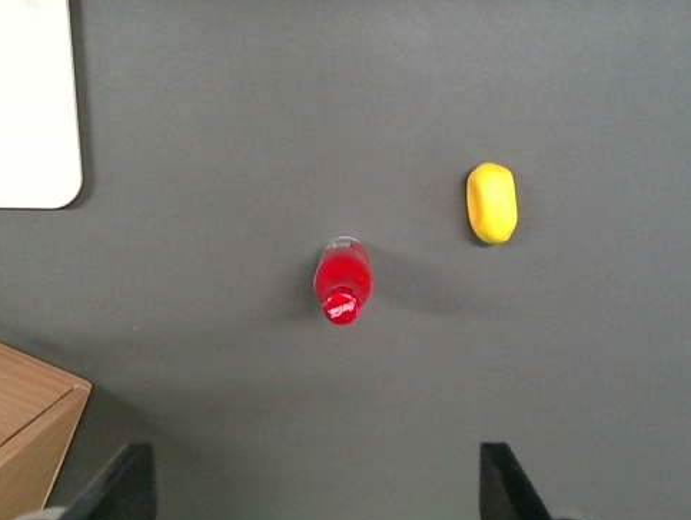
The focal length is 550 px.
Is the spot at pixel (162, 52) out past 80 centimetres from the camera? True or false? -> False.
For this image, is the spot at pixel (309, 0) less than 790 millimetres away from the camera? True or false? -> True.
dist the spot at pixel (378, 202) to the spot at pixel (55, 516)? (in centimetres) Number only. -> 50.5
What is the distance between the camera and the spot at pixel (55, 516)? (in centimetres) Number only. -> 10.8
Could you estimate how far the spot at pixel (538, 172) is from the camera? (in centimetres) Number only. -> 58.8
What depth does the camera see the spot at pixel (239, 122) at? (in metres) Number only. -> 0.575
